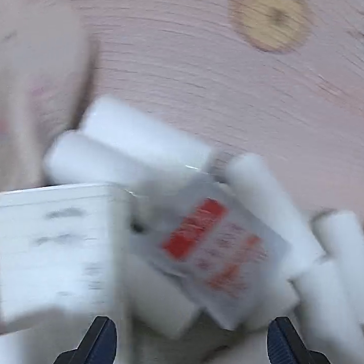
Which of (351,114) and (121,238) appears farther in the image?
(351,114)

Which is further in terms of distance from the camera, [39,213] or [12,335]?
[39,213]

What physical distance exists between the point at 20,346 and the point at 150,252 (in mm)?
87

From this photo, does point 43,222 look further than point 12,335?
Yes

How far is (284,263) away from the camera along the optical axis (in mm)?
193

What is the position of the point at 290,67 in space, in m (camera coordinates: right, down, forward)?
(0.093, -0.106, 0.256)

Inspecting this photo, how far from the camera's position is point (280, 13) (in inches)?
8.97

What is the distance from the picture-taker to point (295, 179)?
301 mm

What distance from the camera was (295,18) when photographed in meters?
0.231

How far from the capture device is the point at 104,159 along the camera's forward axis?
200 millimetres

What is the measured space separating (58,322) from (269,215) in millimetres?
153

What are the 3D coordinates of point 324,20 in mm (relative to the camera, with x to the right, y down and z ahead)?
(122, -150, 233)

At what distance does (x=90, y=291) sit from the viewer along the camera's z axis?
15.2cm

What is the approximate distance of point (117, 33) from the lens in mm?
233

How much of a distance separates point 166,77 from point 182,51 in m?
0.025

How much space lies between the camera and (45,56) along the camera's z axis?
7.48 inches
